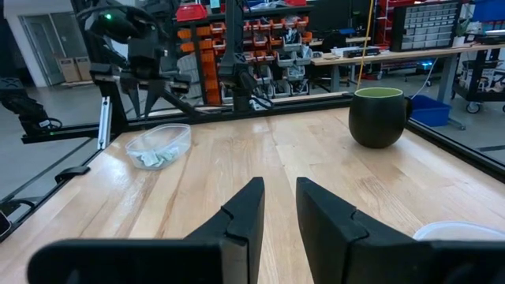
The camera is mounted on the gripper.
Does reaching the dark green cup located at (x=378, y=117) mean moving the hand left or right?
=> Right.
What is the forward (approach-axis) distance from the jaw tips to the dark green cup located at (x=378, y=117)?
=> 353 mm.
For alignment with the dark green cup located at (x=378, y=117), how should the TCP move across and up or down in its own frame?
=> Right by 214 mm, down by 63 mm.
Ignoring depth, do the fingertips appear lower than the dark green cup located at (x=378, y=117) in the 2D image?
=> Yes.
